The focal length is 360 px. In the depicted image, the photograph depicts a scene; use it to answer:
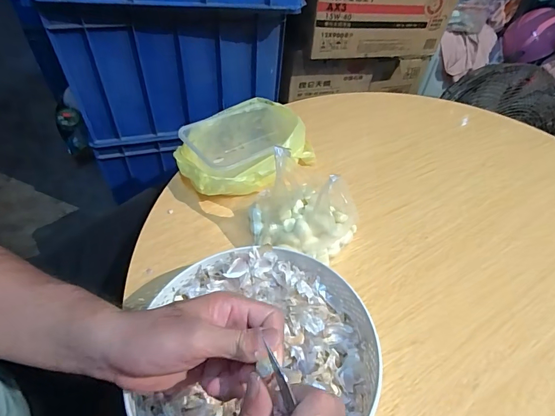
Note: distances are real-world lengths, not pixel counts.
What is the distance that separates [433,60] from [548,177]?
0.791 meters

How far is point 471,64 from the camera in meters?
1.320

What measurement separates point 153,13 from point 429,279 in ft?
2.262

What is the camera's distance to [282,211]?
49.2 cm

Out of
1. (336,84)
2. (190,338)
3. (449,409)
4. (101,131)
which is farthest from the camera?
(336,84)

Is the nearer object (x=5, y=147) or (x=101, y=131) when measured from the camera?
(x=101, y=131)

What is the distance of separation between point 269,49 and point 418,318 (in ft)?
2.261

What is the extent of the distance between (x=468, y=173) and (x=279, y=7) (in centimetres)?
49.4

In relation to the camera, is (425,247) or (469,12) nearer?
(425,247)

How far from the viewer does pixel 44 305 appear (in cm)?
28.7

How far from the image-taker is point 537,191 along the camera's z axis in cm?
61.7

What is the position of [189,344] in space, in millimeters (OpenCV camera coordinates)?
(-60, 94, 252)

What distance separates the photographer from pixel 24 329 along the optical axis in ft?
0.929

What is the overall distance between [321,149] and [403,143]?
172mm

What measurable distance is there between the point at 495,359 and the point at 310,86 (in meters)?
0.847

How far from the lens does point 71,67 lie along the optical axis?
0.779 meters

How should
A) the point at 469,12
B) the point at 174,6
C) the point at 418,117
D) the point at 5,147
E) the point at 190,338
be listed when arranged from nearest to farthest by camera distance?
the point at 190,338
the point at 174,6
the point at 418,117
the point at 469,12
the point at 5,147

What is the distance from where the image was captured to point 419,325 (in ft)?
1.428

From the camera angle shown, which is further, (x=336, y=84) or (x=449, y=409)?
(x=336, y=84)

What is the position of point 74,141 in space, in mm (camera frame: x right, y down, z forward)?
(-657, -217, 1222)

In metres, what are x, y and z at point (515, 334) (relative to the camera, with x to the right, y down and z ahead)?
(0.297, 0.158, 0.430)

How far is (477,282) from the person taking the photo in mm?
481

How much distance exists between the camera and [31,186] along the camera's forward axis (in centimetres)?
126.3
